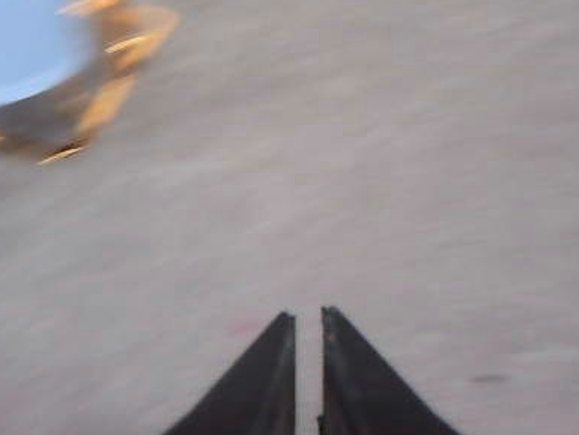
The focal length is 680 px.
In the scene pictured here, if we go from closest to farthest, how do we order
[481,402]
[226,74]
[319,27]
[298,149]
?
[481,402] → [298,149] → [226,74] → [319,27]

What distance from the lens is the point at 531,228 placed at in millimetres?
292

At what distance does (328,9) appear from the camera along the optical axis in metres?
0.416

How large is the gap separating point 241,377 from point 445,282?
183 mm

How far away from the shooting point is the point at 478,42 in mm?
395

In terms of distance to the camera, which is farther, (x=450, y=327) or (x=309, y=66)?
(x=309, y=66)

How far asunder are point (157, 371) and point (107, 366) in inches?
0.68

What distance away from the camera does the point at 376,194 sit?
0.304 m

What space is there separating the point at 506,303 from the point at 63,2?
0.217 metres

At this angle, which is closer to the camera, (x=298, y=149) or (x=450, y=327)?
(x=450, y=327)

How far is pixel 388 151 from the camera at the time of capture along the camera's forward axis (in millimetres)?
325

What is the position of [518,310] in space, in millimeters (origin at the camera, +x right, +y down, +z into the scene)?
(87, 36, 262)

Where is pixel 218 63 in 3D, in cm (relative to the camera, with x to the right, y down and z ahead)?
(-3.9, -8.5, 37.2)

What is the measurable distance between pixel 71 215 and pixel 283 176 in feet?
0.304

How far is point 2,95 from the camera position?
273 mm

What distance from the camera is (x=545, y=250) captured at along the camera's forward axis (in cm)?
28.3

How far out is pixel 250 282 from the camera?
0.268 metres

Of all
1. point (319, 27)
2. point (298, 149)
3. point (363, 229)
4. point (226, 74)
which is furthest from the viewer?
point (319, 27)

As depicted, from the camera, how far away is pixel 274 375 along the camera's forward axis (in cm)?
10.0

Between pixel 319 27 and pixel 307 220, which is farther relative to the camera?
pixel 319 27

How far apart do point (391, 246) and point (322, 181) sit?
0.047 metres

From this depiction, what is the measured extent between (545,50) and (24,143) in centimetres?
29.0

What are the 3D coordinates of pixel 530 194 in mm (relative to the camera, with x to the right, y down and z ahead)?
(109, -10, 306)
